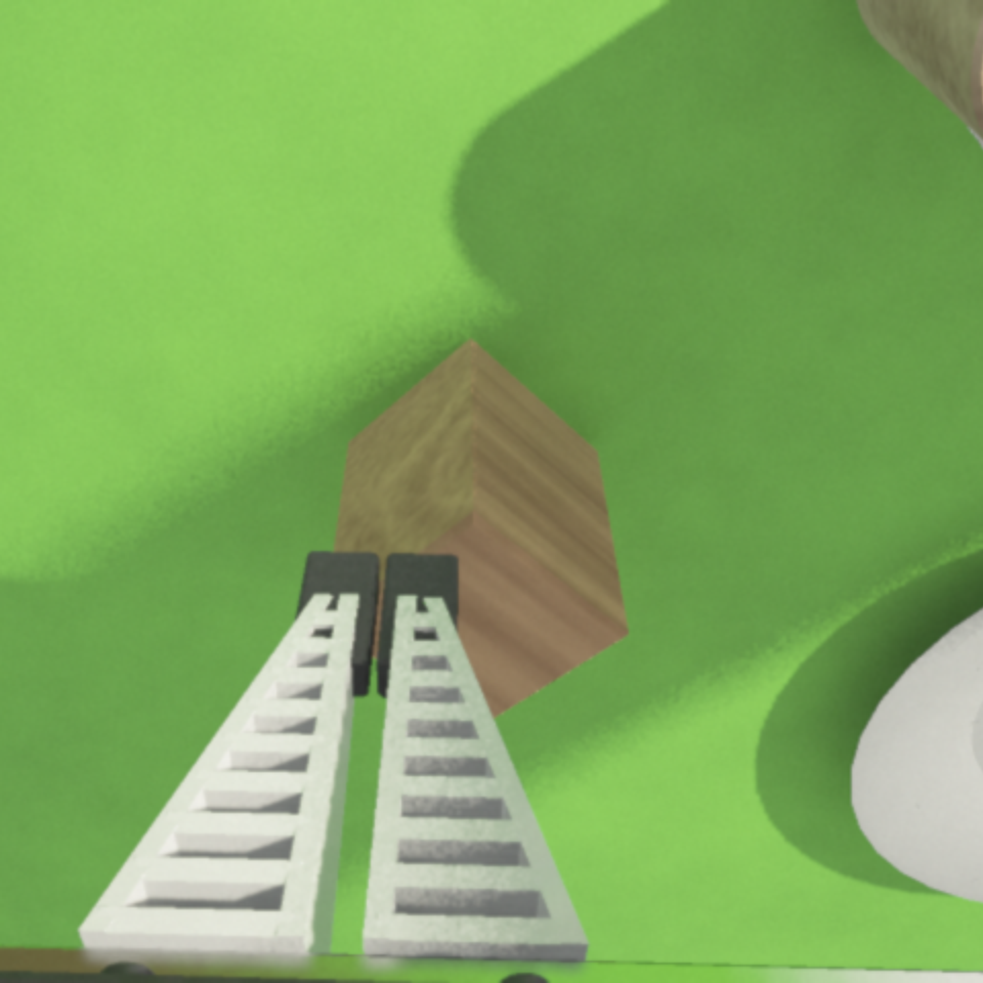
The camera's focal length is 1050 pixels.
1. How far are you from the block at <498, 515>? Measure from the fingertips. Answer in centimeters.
about 2.0 centimeters
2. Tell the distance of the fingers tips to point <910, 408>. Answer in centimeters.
about 11.4 centimeters
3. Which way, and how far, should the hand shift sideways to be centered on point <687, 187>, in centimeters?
right: 4.8 centimeters
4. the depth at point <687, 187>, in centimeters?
about 17.6 centimeters
